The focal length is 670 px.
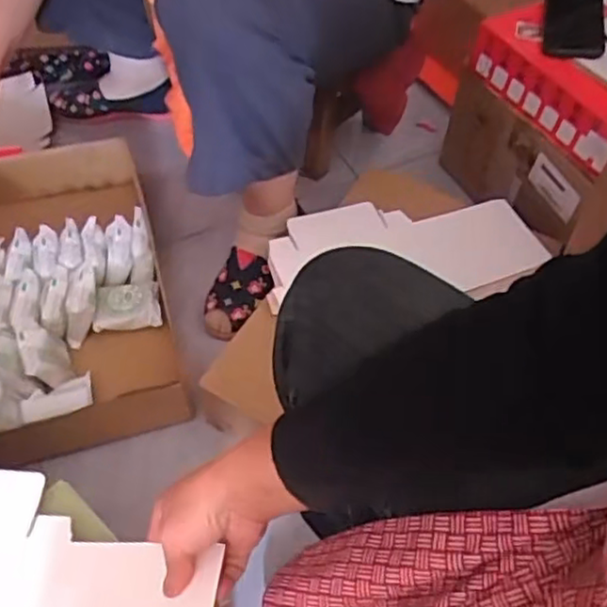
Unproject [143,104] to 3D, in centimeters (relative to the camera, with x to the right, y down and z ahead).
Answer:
(-27.0, -33.5, 113.9)

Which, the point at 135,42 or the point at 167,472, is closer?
the point at 167,472

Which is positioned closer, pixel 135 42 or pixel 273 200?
pixel 273 200

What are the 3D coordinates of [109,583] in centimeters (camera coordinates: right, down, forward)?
(-14.6, 21.0, 50.3)

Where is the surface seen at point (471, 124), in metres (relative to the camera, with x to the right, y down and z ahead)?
(0.250, -0.267, 0.997)

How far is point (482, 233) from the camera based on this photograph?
3.054ft

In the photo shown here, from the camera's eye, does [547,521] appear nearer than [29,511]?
Yes

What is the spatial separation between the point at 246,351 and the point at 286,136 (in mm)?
261

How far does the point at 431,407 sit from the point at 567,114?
64.3 centimetres

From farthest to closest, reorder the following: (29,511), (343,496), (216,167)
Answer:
(216,167) → (29,511) → (343,496)

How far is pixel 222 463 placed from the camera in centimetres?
44.8

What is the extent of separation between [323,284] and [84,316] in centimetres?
50.7

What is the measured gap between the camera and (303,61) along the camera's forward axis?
692 millimetres

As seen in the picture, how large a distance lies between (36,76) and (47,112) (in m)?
0.113

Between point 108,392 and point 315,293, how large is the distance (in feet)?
1.355

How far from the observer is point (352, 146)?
1.208 m

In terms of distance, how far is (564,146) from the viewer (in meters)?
0.875

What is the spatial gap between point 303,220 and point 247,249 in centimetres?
9.4

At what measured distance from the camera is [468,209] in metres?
0.952

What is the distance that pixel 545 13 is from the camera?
0.935 metres

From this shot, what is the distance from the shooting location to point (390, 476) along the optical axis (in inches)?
15.62

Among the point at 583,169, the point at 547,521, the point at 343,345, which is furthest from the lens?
the point at 583,169

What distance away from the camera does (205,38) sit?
610 millimetres
